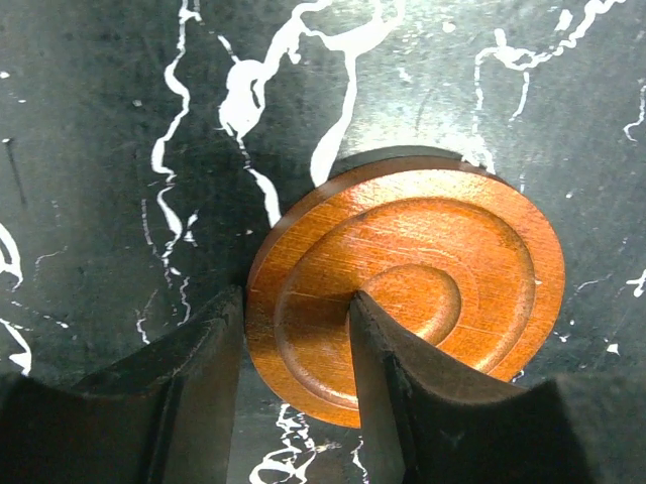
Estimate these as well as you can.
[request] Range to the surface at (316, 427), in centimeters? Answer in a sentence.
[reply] Along the camera's viewing axis, the surface at (316, 427) is 18.7 cm out.
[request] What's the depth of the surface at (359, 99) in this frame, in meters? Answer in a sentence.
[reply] In camera coordinates, the surface at (359, 99) has a depth of 0.123 m.
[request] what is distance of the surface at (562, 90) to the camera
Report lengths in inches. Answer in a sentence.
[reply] In this image, the depth of the surface at (562, 90) is roughly 5.1 in.
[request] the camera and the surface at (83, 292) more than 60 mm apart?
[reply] Yes
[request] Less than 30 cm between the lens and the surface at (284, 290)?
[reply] Yes
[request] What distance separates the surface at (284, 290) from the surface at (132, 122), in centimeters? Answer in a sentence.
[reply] The direct distance between the surface at (284, 290) and the surface at (132, 122) works out to 6.7 cm.
